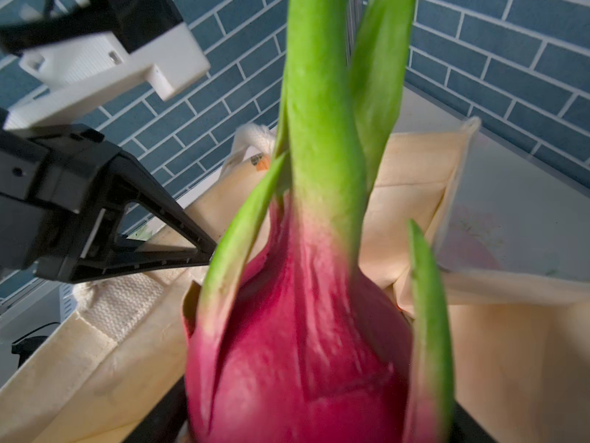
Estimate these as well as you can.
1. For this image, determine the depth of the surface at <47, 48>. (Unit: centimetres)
11.1 cm.
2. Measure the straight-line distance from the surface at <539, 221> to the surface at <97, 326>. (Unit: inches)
20.2 in.
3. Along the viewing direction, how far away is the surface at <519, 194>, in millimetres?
371 mm.
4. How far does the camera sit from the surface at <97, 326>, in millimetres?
156 mm.
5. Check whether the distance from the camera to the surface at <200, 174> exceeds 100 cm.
No.
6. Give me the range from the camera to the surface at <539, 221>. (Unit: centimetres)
34.8 cm.
